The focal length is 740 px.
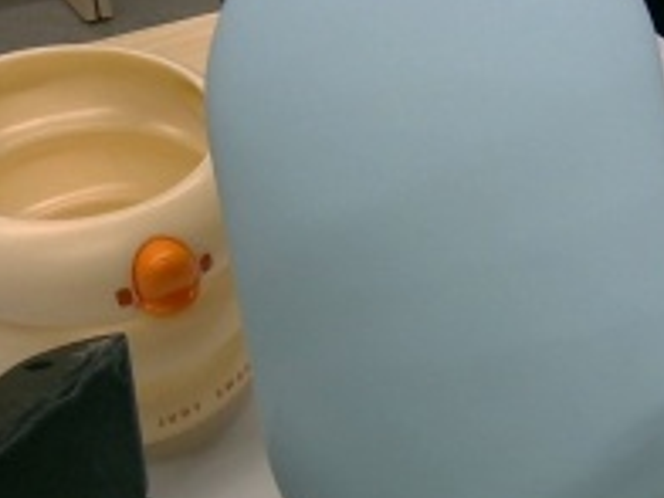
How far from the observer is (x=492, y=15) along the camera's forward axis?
0.102 meters

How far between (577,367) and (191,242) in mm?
126

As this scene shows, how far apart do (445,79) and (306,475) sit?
0.199ft

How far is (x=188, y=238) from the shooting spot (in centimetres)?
20.0

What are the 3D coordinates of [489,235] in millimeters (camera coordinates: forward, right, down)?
(98, 22, -2)

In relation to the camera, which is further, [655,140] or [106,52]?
[106,52]

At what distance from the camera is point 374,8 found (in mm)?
105

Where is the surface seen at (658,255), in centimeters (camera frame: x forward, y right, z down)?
(10.2, 4.8, 0.1)

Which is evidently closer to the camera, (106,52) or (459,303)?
(459,303)

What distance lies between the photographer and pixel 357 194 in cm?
10.2

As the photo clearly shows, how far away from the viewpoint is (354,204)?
102 millimetres

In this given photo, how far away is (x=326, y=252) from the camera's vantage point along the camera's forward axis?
10.3 cm

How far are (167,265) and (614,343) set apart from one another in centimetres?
12.6

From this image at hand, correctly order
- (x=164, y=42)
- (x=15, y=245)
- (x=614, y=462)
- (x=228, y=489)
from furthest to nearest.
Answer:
1. (x=164, y=42)
2. (x=228, y=489)
3. (x=15, y=245)
4. (x=614, y=462)

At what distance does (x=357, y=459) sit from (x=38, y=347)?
13.9 cm

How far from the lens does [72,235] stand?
19.2cm

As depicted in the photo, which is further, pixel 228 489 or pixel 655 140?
pixel 228 489

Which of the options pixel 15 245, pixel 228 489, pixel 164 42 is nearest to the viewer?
pixel 15 245

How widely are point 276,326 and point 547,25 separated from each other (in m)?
0.058

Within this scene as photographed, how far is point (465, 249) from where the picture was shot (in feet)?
0.324

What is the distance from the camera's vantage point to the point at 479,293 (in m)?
0.098

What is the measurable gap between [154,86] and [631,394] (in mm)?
198

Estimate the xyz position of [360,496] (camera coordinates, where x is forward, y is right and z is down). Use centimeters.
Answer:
(10.5, 0.4, 3.6)
